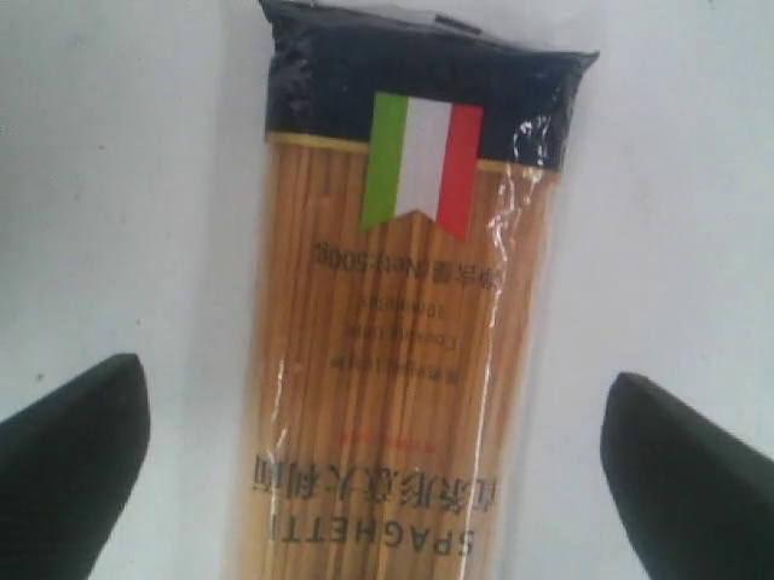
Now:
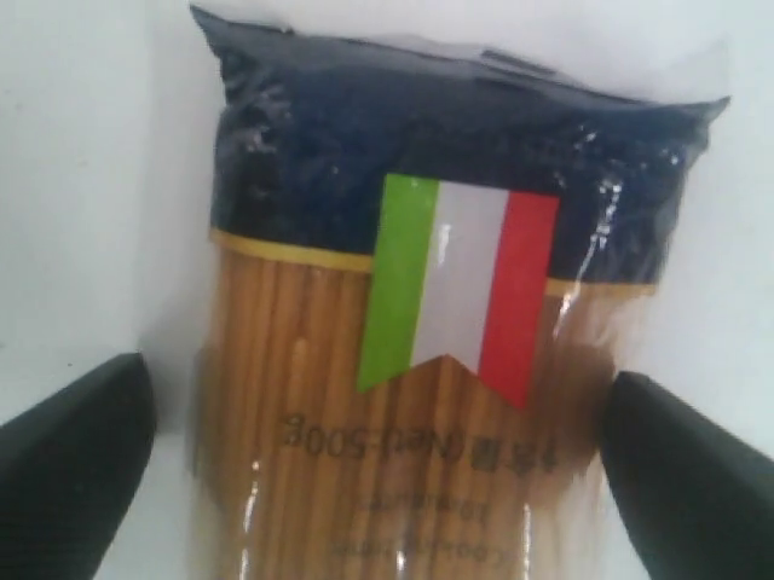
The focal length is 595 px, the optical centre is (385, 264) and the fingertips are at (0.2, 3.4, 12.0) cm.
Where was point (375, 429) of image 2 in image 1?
[372, 254]
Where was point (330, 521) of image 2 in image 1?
[345, 313]
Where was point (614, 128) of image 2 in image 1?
[518, 63]
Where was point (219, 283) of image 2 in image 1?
[272, 165]
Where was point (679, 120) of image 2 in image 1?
[560, 59]
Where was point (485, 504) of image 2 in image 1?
[442, 305]
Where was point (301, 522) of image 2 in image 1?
[327, 313]
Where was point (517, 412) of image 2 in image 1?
[461, 244]
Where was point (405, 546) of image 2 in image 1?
[392, 335]
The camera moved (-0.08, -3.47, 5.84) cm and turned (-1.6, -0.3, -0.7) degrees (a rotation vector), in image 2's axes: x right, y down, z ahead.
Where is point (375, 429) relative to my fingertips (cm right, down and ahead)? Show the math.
In image 1: (372, 254)
Lens distortion: small
With the camera's turn undone = (372, 254) rotated by (1.6, 0.3, 0.7) degrees = (375, 237)
Shift in y = 237 − 429 = -192 px
Pixels from centre = 237 − 264 = -27 px
Depth = (focal length × move down − pixels from centre × move ahead) ÷ shift = (595 × (-3.47) − (-27) × 5.84) ÷ (-192) = (-2064.65 − (-157.68)) ÷ (-192) = -1906.97 ÷ (-192) = 9.9 cm
Right of the camera = (x − centre x) × depth ÷ focal length = (375 − 385) × 9.9 ÷ 595 = -0.2 cm
Down from the camera = (y − centre y) × depth ÷ focal length = (429 − 264) × 9.9 ÷ 595 = 2.7 cm
From the fingertips = (right, down, depth) − fingertips = (-0.2, 2.7, 9.9) − (0.2, 3.4, 12.0) = (-0.4, -0.7, -2.1) cm
If I closed now, would that point be between the fingertips? maybe
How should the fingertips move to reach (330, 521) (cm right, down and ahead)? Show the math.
In image 1: (345, 313)
Lens distortion: small
With the camera's turn undone = (345, 313) rotated by (1.6, 0.3, 0.7) degrees = (348, 296)
Shift in y = 296 − 521 = -225 px
Pixels from centre = 296 − 264 = 32 px
Depth = (focal length × move down − pixels from centre × move ahead) ÷ shift = (595 × (-3.47) − 32 × 5.84) ÷ (-225) = (-2064.65 − 186.88) ÷ (-225) = -2251.53 ÷ (-225) = 10.0 cm
Right of the camera = (x − centre x) × depth ÷ focal length = (330 − 385) × 10.0 ÷ 595 = -0.9 cm
Down from the camera = (y − centre y) × depth ÷ focal length = (521 − 264) × 10.0 ÷ 595 = 4.3 cm
From the fingertips = (right, down, depth) − fingertips = (-0.9, 4.3, 10.0) − (0.2, 3.4, 12.0) = (-1.1, 0.9, -2.0) cm
If I closed now, would that point be between the fingertips? yes
